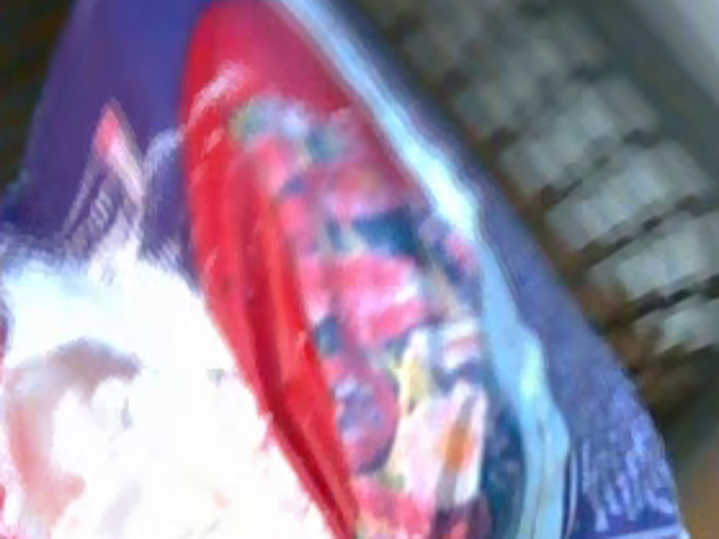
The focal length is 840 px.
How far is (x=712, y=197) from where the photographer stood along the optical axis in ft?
1.41

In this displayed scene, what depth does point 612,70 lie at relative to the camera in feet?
1.38

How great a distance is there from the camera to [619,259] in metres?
0.47

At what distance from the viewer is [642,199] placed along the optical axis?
1.466 feet

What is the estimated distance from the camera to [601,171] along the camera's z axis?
0.45 metres

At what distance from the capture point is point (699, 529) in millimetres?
542
